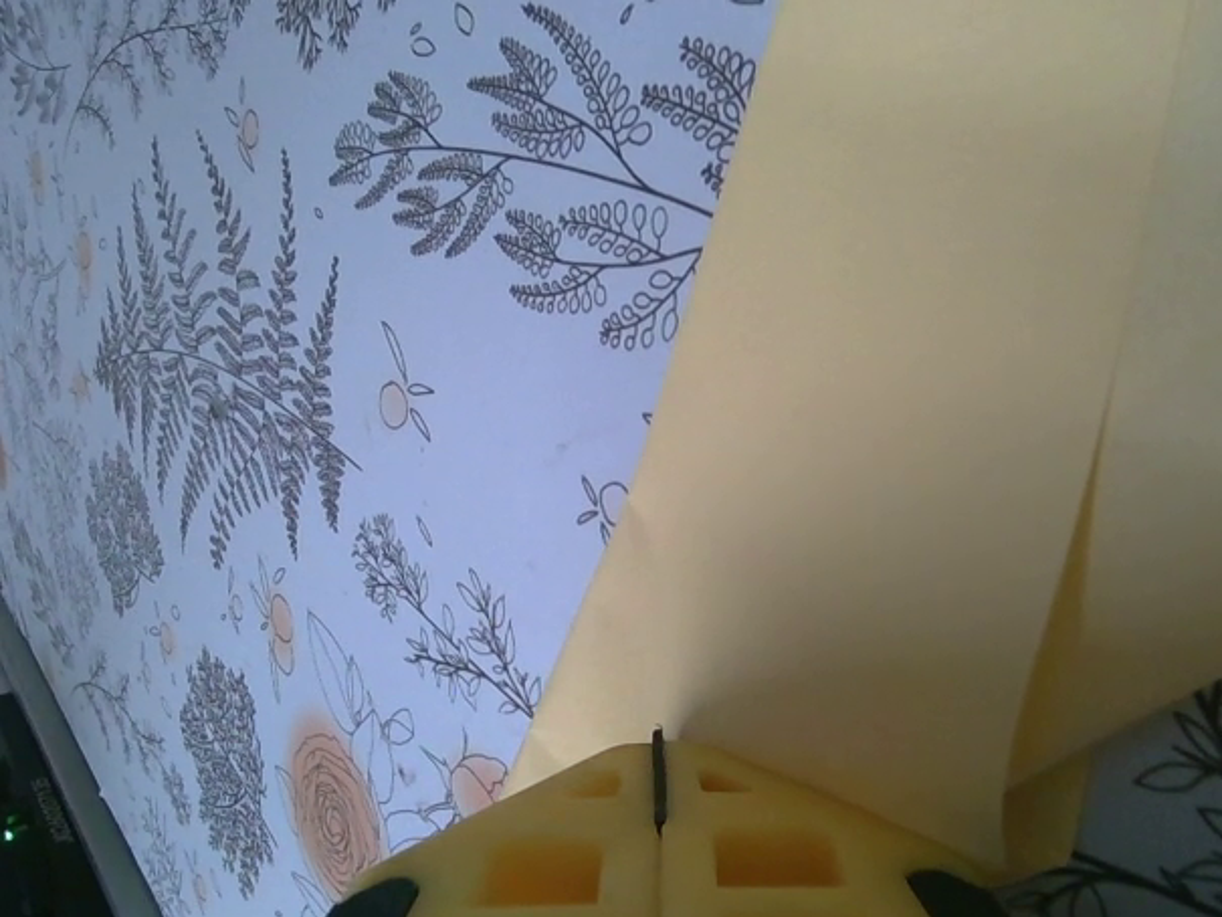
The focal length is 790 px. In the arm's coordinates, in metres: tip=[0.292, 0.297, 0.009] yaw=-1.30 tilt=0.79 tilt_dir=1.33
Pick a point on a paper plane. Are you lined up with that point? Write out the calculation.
Paper plane: pixel (909, 404)
Going straight down, the gripper lands at: (664, 783)
Offset right in the image: about 0.031 m
Offset up in the image: about 0.044 m
Image right, in the arm's axes = (cos(yaw), sin(yaw)) = (cos(-1.30), sin(-1.30)) = (0.267, -0.964)
Image up, in the arm's axes = (-sin(yaw), cos(yaw)) = (0.964, 0.267)
Move = offset right * image right + offset up * image up = 0.031 * (0.267, -0.964) + 0.044 * (0.964, 0.267) = (0.051, -0.018) m
New position = tip + move = (0.292, 0.297) + (0.051, -0.018) = (0.343, 0.279) m
Distance to move = sqrt(0.051^2 + (-0.018)^2) = 0.054 m
Lined up (within 0.02 m)? 0.054 >= 0.02, so no
